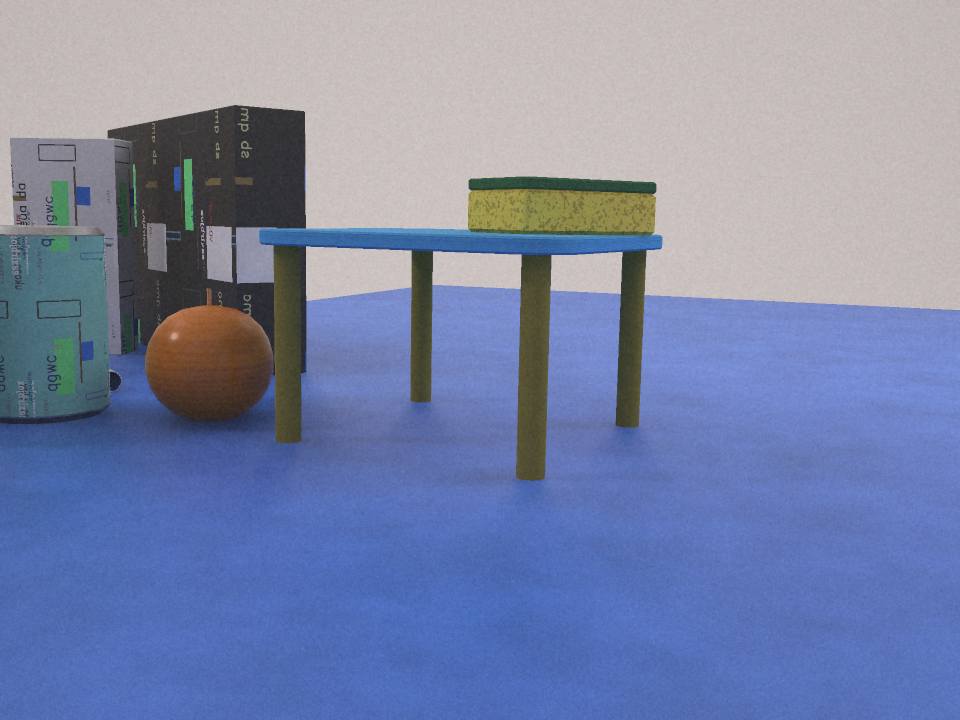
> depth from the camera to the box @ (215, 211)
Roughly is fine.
29 inches.
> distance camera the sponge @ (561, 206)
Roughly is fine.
19 inches.
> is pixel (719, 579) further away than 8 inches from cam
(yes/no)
Yes.
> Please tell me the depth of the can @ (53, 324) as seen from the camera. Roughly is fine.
22 inches.
